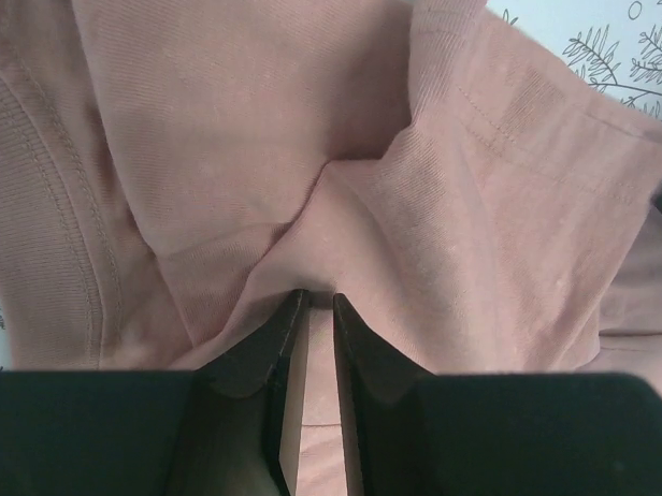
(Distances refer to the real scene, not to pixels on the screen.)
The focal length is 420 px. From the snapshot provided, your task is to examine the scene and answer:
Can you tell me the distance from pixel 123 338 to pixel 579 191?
0.606ft

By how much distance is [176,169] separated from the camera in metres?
0.11

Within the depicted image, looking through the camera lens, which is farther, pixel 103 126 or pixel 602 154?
pixel 602 154

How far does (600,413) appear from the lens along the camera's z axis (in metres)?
0.03

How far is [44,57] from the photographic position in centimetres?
9.0

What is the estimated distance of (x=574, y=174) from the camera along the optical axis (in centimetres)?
17.3

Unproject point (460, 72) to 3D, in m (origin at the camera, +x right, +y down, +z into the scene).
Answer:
(0.036, -0.049, 0.118)

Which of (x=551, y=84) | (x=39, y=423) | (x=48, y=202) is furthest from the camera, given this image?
(x=551, y=84)

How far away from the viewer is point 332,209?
0.13 m

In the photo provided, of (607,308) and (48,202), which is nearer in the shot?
(48,202)

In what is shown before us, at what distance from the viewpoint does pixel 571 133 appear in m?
0.16

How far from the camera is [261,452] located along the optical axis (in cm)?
5.7

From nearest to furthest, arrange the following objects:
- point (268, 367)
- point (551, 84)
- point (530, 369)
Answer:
point (268, 367) < point (551, 84) < point (530, 369)

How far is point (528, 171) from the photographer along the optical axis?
0.16 m

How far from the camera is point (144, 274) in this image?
0.408ft

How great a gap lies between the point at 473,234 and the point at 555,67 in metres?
0.06

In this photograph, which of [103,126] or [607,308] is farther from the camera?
[607,308]

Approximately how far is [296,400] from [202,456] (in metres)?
0.07

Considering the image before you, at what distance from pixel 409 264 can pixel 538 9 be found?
0.09m

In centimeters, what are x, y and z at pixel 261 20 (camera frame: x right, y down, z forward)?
(-1.7, -5.4, 10.0)

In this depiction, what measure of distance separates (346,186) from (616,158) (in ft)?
0.41

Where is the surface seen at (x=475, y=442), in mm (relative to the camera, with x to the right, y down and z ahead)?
(10, 14, 30)

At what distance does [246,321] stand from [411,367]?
0.07 metres
